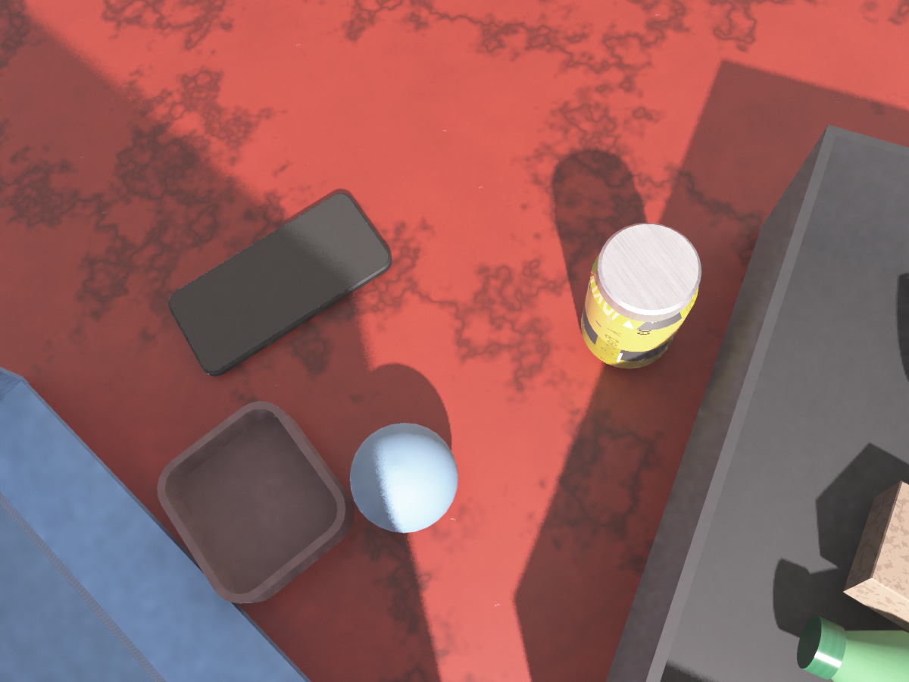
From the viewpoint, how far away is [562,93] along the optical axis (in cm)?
56.9

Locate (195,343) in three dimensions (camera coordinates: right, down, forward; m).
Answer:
(-0.186, 0.002, 0.517)

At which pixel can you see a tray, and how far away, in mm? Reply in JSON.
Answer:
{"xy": [254, 503], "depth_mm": 481}

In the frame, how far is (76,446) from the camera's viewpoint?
1.637 ft

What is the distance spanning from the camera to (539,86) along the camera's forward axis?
1.881 feet

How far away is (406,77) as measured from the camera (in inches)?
23.14

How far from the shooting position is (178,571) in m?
0.465

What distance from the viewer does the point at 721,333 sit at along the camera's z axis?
0.494 meters

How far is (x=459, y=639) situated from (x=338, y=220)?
0.997ft

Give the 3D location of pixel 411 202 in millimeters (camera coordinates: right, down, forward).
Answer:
(-33, -105, 549)

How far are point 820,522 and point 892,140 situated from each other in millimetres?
289

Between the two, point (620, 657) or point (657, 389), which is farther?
point (657, 389)

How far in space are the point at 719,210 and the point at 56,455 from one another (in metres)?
0.499

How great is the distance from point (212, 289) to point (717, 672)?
16.49 inches

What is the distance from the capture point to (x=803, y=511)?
44.9cm

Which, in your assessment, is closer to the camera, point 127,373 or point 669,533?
point 669,533

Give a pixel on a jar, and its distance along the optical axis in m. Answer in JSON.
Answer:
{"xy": [639, 294], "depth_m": 0.401}

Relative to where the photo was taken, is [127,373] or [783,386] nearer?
[783,386]

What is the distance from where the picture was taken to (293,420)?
492 mm
